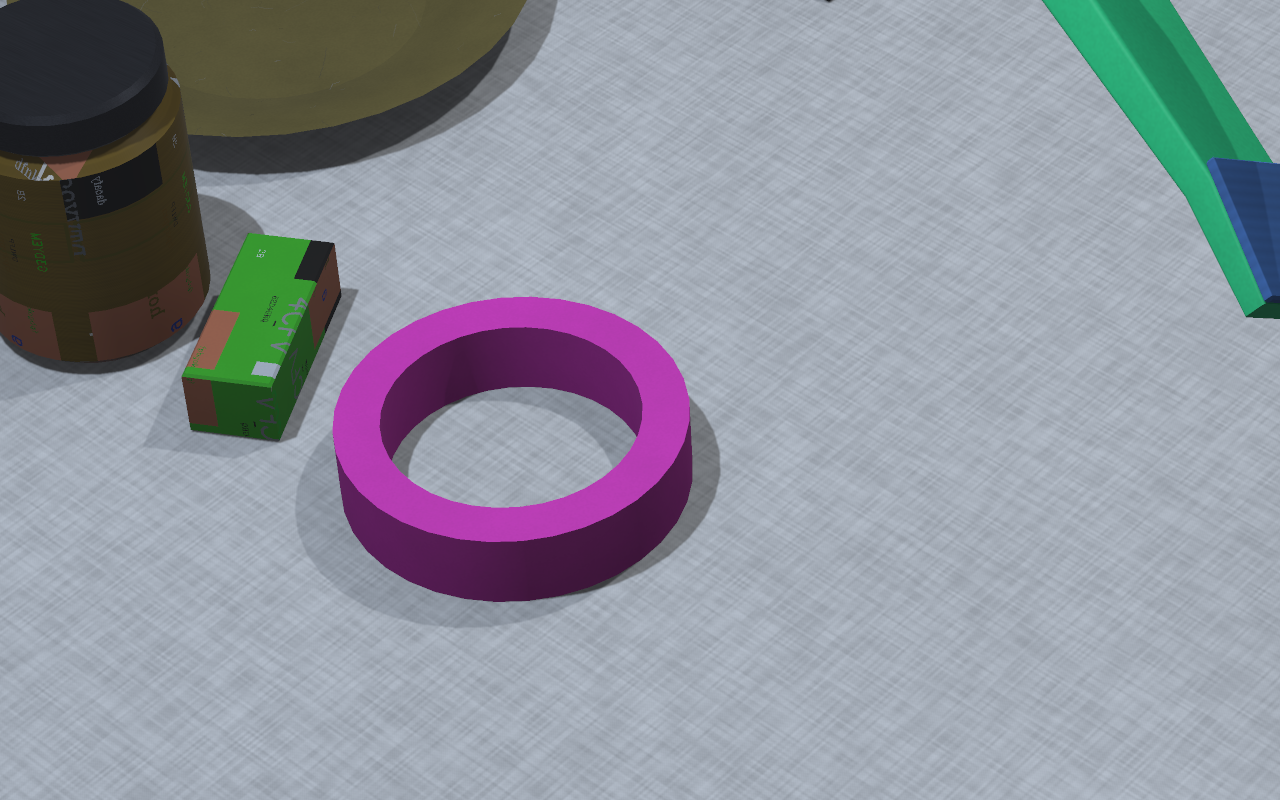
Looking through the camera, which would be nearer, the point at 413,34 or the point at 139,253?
the point at 139,253

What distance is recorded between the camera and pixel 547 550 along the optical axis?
41.44 inches

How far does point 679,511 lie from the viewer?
1.08 meters

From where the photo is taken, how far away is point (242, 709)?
104.0 cm

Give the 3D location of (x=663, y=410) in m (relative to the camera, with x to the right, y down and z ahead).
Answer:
(0.007, 0.003, 1.085)

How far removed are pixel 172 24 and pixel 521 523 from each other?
292 millimetres

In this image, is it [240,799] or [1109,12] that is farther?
[240,799]

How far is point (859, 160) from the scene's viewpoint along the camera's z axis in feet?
3.94

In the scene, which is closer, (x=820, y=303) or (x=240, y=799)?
(x=240, y=799)

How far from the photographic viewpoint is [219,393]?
1.11 meters

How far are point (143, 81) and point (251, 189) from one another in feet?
0.39

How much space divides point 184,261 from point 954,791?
296 millimetres

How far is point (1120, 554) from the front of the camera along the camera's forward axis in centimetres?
106.7

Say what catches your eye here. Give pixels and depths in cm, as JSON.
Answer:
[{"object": "jar", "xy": [94, 184], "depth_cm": 109.4}, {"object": "box", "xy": [262, 337], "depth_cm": 111.7}]

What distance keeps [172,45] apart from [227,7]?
0.085 ft

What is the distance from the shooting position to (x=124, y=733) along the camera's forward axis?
103.5cm

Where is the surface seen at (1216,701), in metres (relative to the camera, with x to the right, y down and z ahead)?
(0.157, 0.082, 1.025)

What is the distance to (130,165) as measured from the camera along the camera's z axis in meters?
1.10
